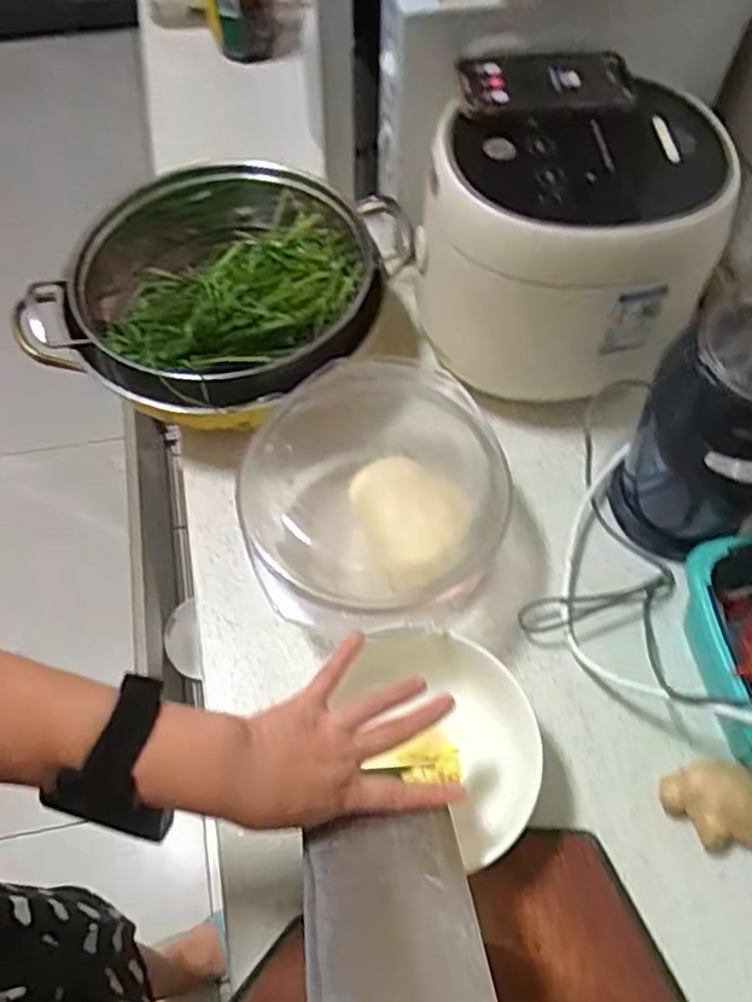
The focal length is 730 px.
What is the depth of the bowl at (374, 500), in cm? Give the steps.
Opposite edges: (369, 359), (369, 630)
Real size ≈ 22.7 cm
Size in pixels = 630 - 359 = 271 px
Distance = focal length * real size / size in pixels = 730 * 22.7 / 271 = 61.1 cm
